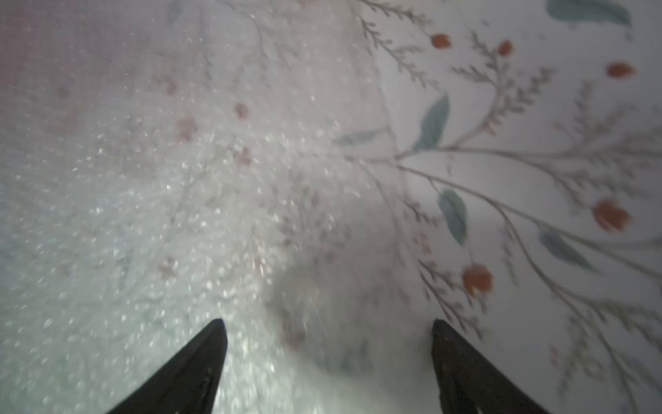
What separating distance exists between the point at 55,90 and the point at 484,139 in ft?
1.008

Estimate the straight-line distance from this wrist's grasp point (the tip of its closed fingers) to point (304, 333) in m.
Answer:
0.025

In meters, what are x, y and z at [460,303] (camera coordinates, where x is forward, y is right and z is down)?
(0.099, 0.056, 0.040)

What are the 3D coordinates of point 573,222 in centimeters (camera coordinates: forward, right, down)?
(9.2, 9.8, 0.7)

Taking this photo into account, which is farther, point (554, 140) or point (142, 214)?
point (142, 214)

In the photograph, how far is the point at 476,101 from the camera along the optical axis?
106 mm

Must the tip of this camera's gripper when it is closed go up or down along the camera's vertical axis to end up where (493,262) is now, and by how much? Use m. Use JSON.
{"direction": "up", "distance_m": 0.027}

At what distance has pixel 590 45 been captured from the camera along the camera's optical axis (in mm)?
97

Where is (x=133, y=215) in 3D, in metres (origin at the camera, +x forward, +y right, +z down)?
(0.152, -0.128, 0.008)

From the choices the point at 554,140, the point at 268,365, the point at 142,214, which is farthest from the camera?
the point at 142,214

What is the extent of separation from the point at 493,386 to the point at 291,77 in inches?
5.85

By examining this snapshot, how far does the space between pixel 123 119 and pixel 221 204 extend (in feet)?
0.341

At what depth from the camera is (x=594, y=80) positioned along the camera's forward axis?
0.313 feet

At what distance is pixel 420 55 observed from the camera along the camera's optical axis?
0.115 metres

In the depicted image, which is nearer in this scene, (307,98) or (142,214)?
(307,98)

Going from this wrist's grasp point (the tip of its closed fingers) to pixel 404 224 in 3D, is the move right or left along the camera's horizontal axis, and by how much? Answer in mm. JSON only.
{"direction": "right", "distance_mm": 35}

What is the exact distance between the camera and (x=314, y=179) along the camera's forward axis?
0.122 m

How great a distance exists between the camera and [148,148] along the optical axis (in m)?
0.155

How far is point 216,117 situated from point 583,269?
0.627 feet

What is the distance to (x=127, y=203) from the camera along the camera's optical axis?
0.154 m

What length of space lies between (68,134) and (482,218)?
0.930 ft

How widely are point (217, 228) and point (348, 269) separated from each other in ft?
0.258

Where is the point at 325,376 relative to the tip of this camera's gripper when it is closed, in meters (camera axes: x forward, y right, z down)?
(0.014, -0.002, 0.026)

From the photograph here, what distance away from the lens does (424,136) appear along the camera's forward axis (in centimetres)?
11.0

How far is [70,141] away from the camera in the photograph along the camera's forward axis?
176 mm

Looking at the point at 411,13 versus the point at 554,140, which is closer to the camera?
the point at 554,140

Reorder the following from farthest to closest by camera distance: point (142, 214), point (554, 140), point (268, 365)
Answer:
point (142, 214)
point (268, 365)
point (554, 140)
